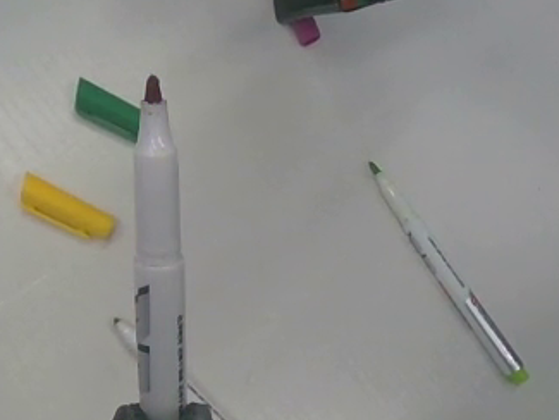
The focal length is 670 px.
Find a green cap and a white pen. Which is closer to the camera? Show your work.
Green cap: pixel (95, 104), depth ≈ 29.1 cm
White pen: pixel (484, 327), depth ≈ 33.7 cm
Compare the depths: 29.1 < 33.7
Closer: green cap
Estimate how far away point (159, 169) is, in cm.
11.8
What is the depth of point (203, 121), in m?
0.314
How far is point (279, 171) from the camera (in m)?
0.322
